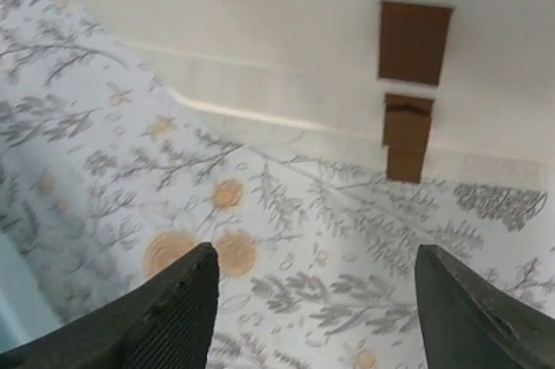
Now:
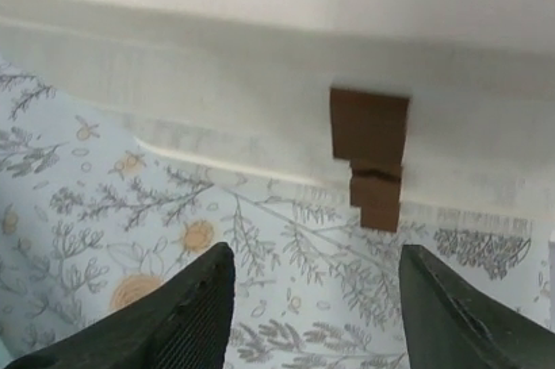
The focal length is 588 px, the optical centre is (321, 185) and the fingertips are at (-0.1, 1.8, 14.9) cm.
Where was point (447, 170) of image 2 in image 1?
[477, 104]
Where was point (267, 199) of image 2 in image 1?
[293, 158]
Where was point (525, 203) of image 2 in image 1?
[547, 142]
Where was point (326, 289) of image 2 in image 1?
[351, 243]
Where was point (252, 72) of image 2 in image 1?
out of view
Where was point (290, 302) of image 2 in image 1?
[317, 255]
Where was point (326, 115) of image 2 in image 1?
[374, 32]
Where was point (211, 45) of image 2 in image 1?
out of view
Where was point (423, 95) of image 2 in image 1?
[465, 4]
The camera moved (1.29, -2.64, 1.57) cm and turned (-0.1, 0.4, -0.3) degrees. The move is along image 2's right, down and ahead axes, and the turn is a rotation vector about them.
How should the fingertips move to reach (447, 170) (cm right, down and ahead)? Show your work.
Match in image 1: (477, 104)
Lens distortion: small
Without the rotation = (477, 104) rotated by (0.1, -0.4, 0.3) degrees = (473, 104)
Disparity in y = 104 - 170 = -66 px
Pixels from centre = 104 - 185 = -81 px
Depth = (focal length * move down - pixels from centre * move ahead) / disparity = (588 * (-2.64) - (-81) * 1.57) / (-66) = (-1552.32 - (-127.17)) / (-66) = -1425.15 / (-66) = 21.6 cm
Right of the camera = (x - centre x) * depth / focal length = (447 - 321) * 21.6 / 588 = 4.6 cm
Down from the camera = (y - centre y) * depth / focal length = (170 - 185) * 21.6 / 588 = -0.6 cm
From the fingertips = (right, down, depth) - fingertips = (4.6, -0.6, 21.6) - (-0.1, 1.8, 14.9) = (4.7, -2.4, 6.7) cm
If I closed now, would that point be between the fingertips? no
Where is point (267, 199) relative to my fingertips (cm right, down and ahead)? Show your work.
Match in image 1: (293, 158)
Lens distortion: small
Without the rotation = (293, 158) rotated by (0.1, -0.4, 0.3) degrees = (289, 157)
Disparity in y = 157 - 199 = -42 px
Pixels from centre = 157 - 185 = -28 px
Depth = (focal length * move down - pixels from centre * move ahead) / disparity = (588 * (-2.64) - (-28) * 1.57) / (-42) = (-1552.32 - (-43.96)) / (-42) = -1508.36 / (-42) = 35.9 cm
Right of the camera = (x - centre x) * depth / focal length = (267 - 321) * 35.9 / 588 = -3.3 cm
Down from the camera = (y - centre y) * depth / focal length = (199 - 185) * 35.9 / 588 = 0.9 cm
From the fingertips = (right, down, depth) - fingertips = (-3.3, 0.9, 35.9) - (-0.1, 1.8, 14.9) = (-3.2, -0.9, 21.0) cm
If I closed now, would that point be between the fingertips? no
